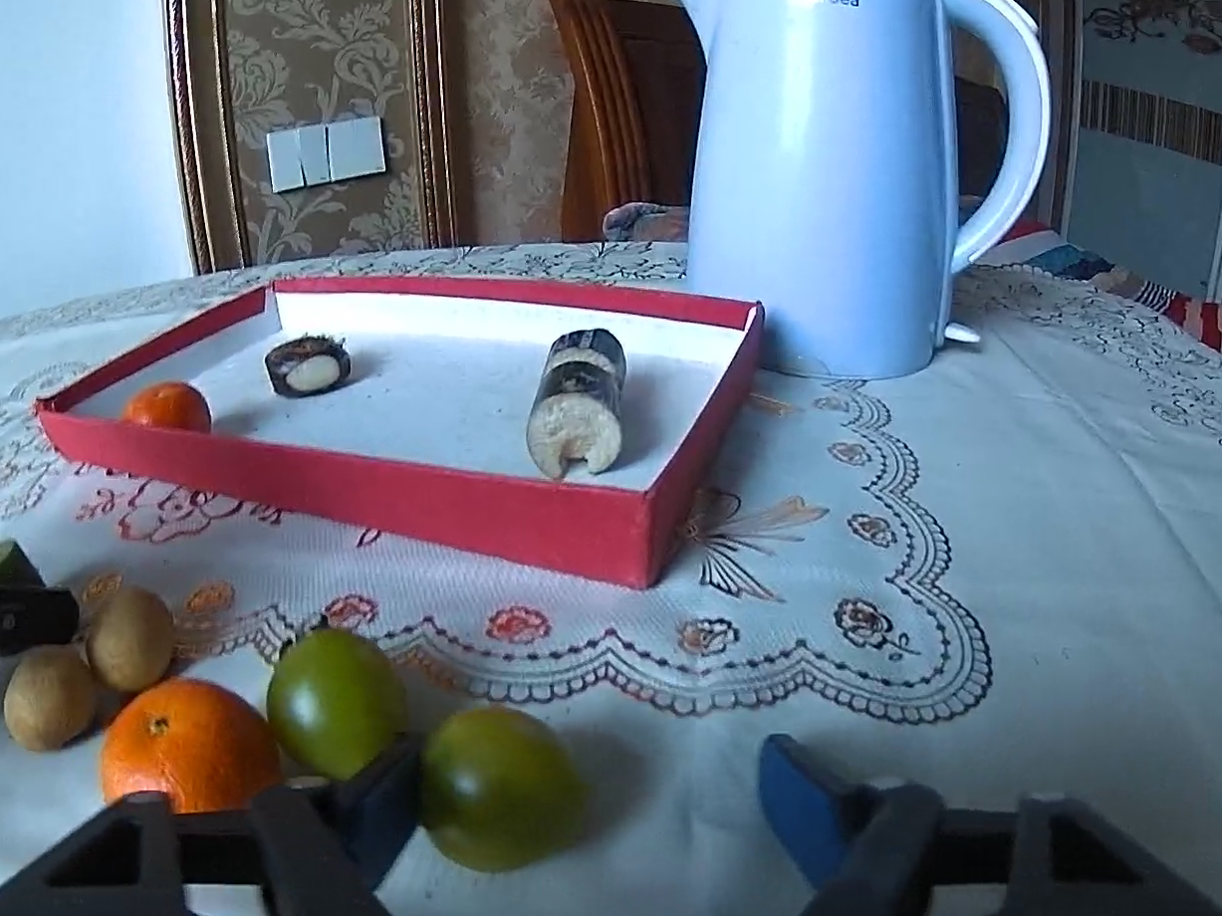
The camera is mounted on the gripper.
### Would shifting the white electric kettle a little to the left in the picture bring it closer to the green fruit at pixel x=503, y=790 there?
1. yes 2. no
1

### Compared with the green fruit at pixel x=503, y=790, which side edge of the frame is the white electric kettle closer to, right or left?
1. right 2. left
1

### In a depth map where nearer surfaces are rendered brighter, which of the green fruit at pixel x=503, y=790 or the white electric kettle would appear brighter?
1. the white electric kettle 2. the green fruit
2

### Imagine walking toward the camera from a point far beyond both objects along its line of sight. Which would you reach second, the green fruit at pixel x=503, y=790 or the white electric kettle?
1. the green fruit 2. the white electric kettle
1

